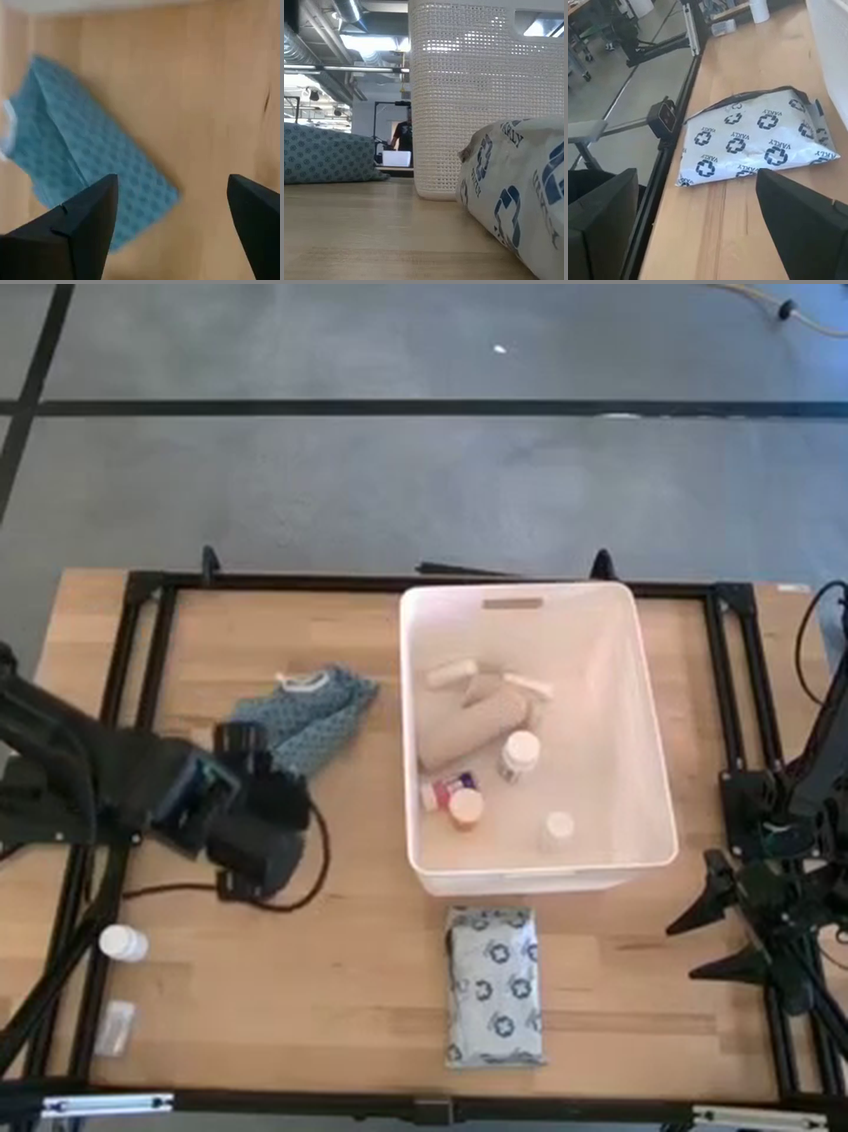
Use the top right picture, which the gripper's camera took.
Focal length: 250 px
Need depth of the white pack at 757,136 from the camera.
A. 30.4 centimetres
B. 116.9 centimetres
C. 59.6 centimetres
A
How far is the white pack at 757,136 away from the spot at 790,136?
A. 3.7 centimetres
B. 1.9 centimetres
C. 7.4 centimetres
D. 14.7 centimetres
A
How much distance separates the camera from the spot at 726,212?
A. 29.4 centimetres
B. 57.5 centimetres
A
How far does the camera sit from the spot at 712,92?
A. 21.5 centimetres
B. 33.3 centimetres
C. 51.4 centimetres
C
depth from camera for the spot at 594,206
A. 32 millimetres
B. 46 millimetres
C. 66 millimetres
C
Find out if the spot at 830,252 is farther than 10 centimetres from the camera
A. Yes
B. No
B
